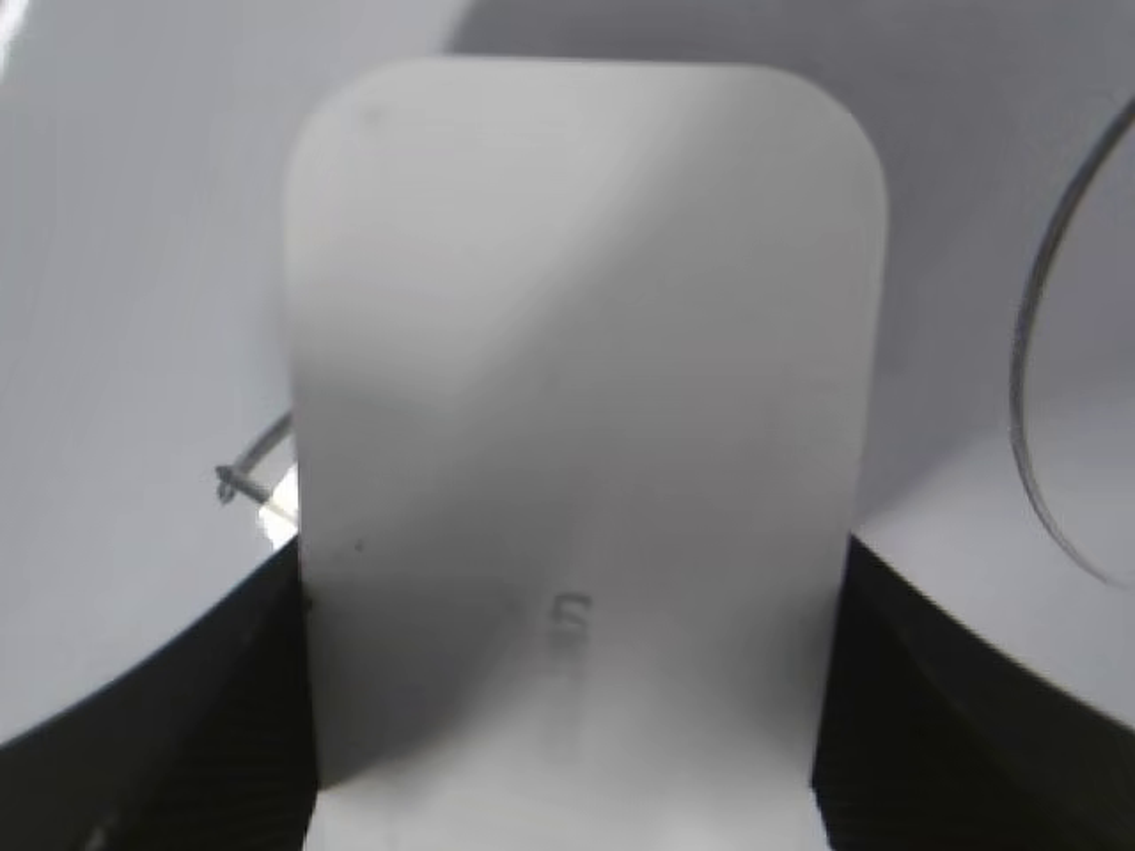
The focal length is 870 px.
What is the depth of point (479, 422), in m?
0.092
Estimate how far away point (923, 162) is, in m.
0.134
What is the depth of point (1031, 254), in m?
0.137
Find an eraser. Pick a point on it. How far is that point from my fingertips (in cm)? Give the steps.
Where the fingertips would meet: pixel (563, 575), depth ~ 12.1 cm
Eraser: pixel (577, 444), depth ~ 9.3 cm
Ahead = object depth - fingertip depth = 9.3 - 12.1 = -2.8 cm
Right of the fingertips ~ 0.2 cm
Down from the fingertips ~ -2.0 cm
Straight-line distance = sqrt(ahead**2 + right**2 + down**2) = sqrt((-2.8)**2 + 0.2**2 + (-2.0)**2) = 3.4 cm
